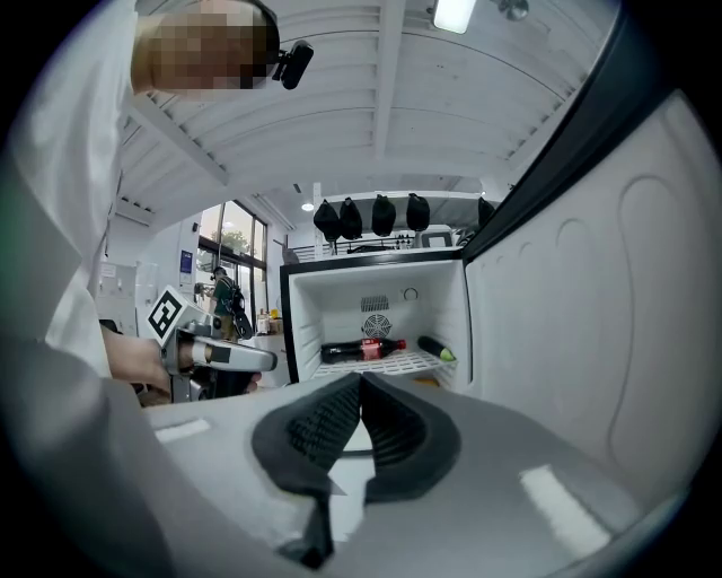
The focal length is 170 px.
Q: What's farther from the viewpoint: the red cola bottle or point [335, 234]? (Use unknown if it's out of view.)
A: Point [335, 234].
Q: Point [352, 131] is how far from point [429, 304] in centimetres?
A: 197.9 centimeters.
